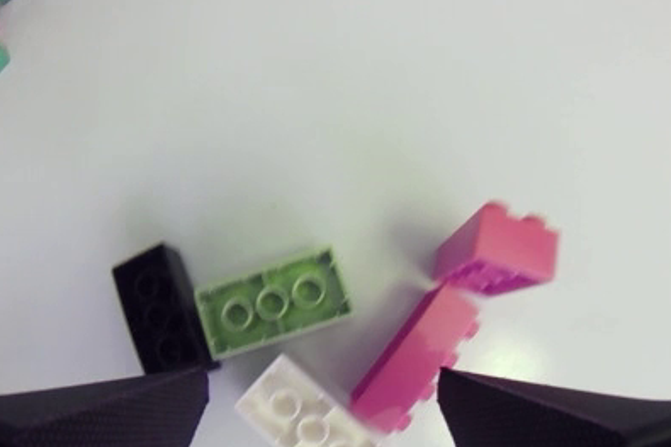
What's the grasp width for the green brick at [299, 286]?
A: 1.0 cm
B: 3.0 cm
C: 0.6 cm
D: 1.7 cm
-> B
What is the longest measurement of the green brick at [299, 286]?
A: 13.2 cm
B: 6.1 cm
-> B
